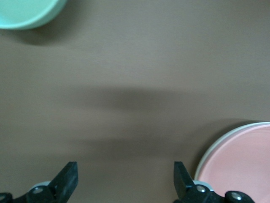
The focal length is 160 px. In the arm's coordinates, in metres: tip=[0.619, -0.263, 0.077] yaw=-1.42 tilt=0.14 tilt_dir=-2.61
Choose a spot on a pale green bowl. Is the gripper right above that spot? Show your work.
Pale green bowl: at (26, 13)
Where the gripper would land: (126, 133)
Offset right in the image ~ -0.115 m
Offset up in the image ~ 0.162 m
Image right, in the arm's axes = (cos(yaw), sin(yaw)) = (cos(-1.42), sin(-1.42)) = (0.150, -0.989)
Image up, in the arm's axes = (-sin(yaw), cos(yaw)) = (0.989, 0.150)
Move = offset right * image right + offset up * image up = -0.115 * (0.150, -0.989) + 0.162 * (0.989, 0.150) = (0.143, 0.138) m
Target = tip + move = (0.619, -0.263) + (0.143, 0.138) = (0.762, -0.125) m
Distance to move = sqrt(0.143**2 + 0.138**2) = 0.199 m
Lined up (within 0.02 m)? 0.199 >= 0.02, so no
